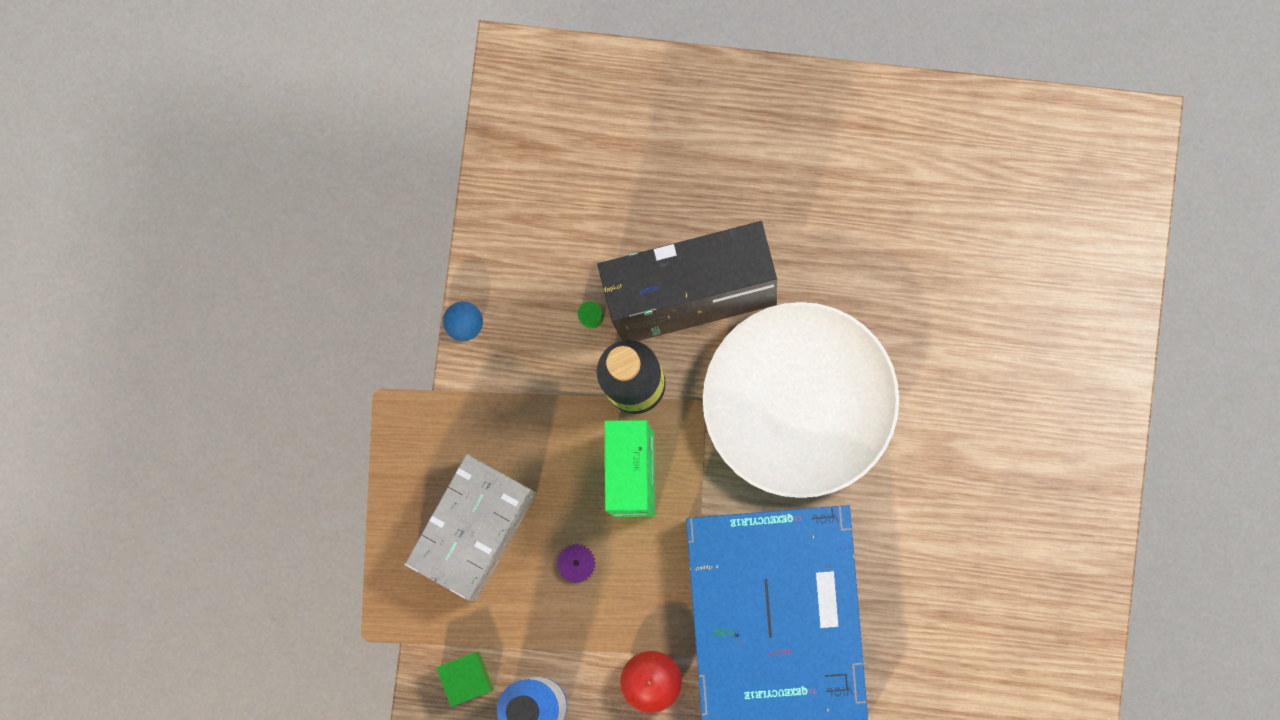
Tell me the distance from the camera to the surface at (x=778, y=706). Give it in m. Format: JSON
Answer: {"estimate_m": 2.64}
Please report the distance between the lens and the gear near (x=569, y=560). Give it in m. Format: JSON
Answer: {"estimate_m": 2.72}
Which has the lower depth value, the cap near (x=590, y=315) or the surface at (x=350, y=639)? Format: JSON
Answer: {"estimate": "cap near (x=590, y=315)"}
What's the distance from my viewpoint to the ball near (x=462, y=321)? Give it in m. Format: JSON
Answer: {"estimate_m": 2.72}
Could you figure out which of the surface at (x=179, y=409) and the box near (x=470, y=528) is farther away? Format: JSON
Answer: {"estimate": "surface at (x=179, y=409)"}
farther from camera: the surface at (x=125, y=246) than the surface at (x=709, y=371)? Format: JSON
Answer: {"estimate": true}
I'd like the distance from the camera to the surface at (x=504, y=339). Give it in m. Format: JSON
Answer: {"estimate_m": 2.75}
